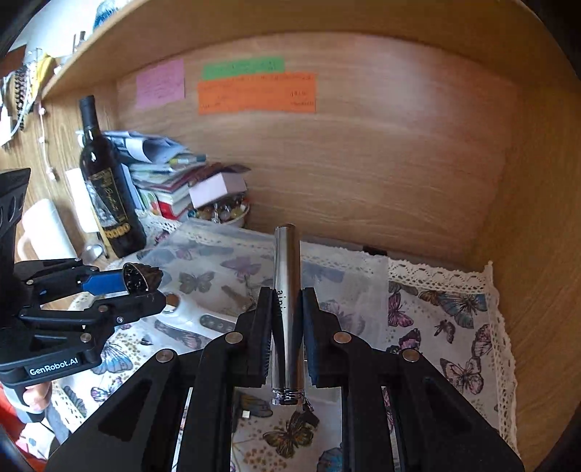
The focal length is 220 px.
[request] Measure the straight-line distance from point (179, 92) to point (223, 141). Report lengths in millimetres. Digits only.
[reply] 139
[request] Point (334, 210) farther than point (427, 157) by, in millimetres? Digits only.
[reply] 102
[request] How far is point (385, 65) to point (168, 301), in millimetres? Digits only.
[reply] 396
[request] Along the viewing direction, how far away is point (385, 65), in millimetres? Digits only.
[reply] 207
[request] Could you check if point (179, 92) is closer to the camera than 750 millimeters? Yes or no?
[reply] yes
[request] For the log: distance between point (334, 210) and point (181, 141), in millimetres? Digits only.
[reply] 319
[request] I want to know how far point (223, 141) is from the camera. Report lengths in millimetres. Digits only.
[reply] 352
